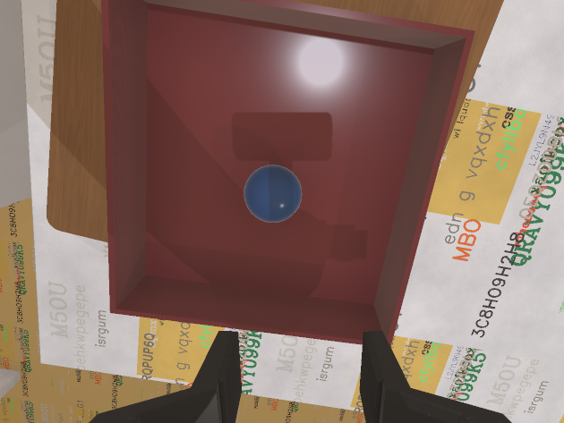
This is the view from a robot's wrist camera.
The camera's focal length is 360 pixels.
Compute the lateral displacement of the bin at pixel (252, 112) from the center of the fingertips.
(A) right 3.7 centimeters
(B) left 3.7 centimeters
B
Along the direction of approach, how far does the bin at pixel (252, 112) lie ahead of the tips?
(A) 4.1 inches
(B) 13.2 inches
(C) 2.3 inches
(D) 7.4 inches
D
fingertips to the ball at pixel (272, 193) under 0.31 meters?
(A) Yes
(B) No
A
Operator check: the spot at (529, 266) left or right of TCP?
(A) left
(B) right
B
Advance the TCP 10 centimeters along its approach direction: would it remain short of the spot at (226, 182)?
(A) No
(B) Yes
B
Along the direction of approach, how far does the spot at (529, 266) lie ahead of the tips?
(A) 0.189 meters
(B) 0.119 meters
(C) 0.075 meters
A
